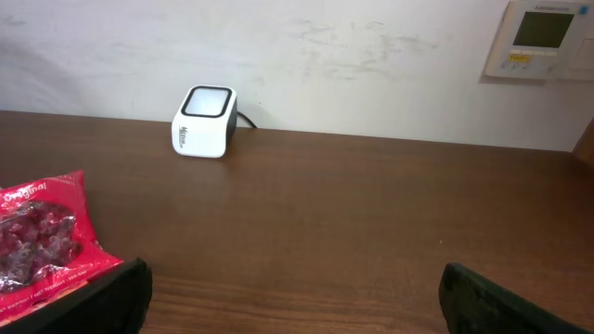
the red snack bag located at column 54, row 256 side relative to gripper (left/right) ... left
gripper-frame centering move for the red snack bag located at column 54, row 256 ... 20.6 cm left, 10.5 cm down
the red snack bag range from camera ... 25.5 cm
